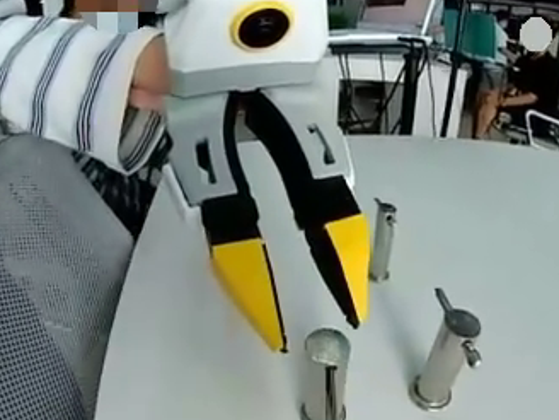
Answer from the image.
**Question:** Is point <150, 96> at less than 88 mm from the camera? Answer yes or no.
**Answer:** No.

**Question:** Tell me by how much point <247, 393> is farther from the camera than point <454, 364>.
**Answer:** Approximately 41 mm.

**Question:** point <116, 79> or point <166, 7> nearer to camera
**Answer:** Point <166, 7>.

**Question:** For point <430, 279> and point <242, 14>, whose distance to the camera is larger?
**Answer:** Point <430, 279>.

